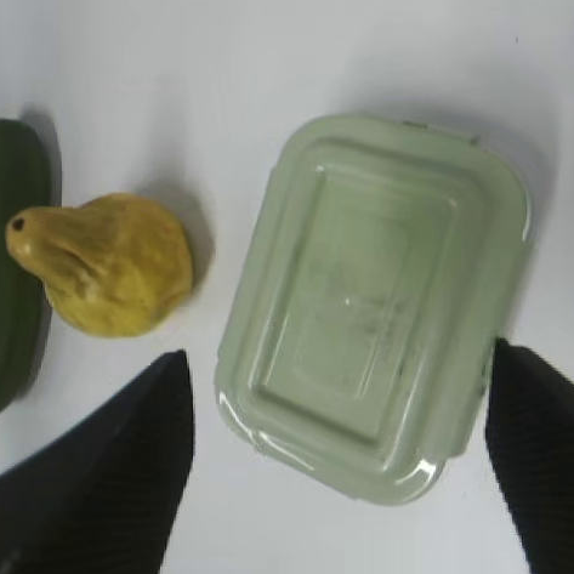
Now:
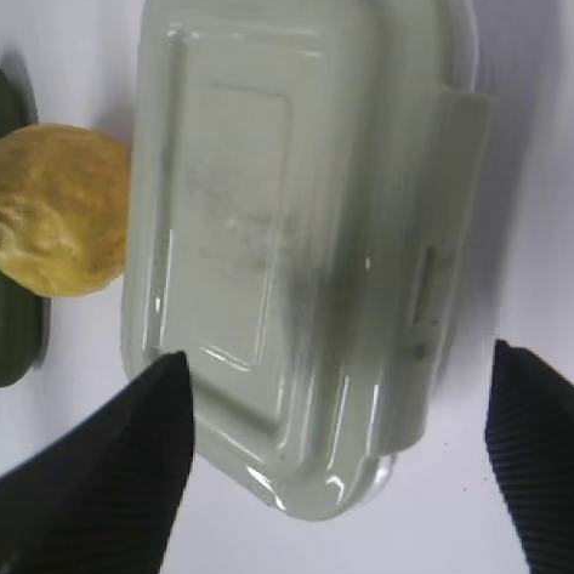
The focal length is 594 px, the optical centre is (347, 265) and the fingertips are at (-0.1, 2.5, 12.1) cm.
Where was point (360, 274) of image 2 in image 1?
[453, 341]
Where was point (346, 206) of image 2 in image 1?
[448, 299]
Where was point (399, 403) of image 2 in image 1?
[465, 424]
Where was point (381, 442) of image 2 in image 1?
[453, 448]
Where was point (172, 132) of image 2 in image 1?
[305, 235]
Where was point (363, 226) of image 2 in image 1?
[458, 312]
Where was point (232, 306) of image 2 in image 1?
[341, 357]
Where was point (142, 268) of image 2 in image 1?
[257, 327]
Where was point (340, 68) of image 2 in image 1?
[458, 219]
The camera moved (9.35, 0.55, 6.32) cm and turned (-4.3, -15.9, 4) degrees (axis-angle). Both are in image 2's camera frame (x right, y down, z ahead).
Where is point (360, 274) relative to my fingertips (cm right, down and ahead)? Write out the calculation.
Same point in image 1: (453, 341)
Lens distortion: small
Without the rotation = (453, 341) rotated by (4.3, 15.9, -4) degrees = (640, 287)
Shift in x = 640 - 360 = 280 px
Pixels from centre = 640 - 347 = 293 px
Depth = (focal length · move right - pixels from centre · move ahead) / shift = (594 · 9.35 - 293 · 6.32) / 280 = (5553.9 - 1851.76) / 280 = 3702.14 / 280 = 13.2 cm
Right of the camera = (x - centre x) · depth / focal length = (360 - 347) · 13.2 / 594 = 0.3 cm
Down from the camera = (y - centre y) · depth / focal length = (274 - 265) · 13.2 / 594 = 0.2 cm
Offset = (right, down, depth) - fingertips = (0.3, 0.2, 13.2) - (-0.1, 2.5, 12.1) = (0.4, -2.3, 1.1) cm
Between the fingers? no
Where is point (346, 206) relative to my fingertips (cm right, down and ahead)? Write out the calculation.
Same point in image 1: (448, 299)
Lens distortion: small
Without the rotation = (448, 299) rotated by (4.3, 15.9, -4) degrees = (631, 241)
Shift in x = 631 - 346 = 285 px
Pixels from centre = 631 - 347 = 284 px
Depth = (focal length · move right - pixels from centre · move ahead) / shift = (594 · 9.35 - 284 · 6.32) / 285 = (5553.9 - 1794.88) / 285 = 3759.02 / 285 = 13.2 cm
Right of the camera = (x - centre x) · depth / focal length = (346 - 347) · 13.2 / 594 = 0.0 cm
Down from the camera = (y - centre y) · depth / focal length = (206 - 265) · 13.2 / 594 = -1.3 cm
Offset = (right, down, depth) - fingertips = (0.0, -1.3, 13.2) - (-0.1, 2.5, 12.1) = (0.1, -3.8, 1.1) cm
Between the fingers? no
